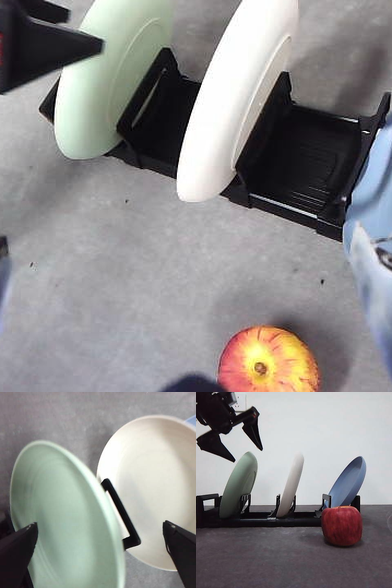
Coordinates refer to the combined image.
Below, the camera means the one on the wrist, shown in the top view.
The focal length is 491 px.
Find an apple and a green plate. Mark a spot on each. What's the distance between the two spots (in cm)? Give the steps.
Apple: pixel (270, 372), depth: about 34.3 cm
Green plate: pixel (117, 59), depth: about 41.8 cm
Gap across the image: about 26.1 cm
Depth gap = 41.8 - 34.3 = 7.5 cm
Straight-line distance = sqrt(gap across the image^2 + depth gap^2) = sqrt(26.1^2 + 7.5^2) = 27.2 cm
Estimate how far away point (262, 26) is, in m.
0.339
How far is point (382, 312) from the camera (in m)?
0.113
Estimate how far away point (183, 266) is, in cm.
46.8
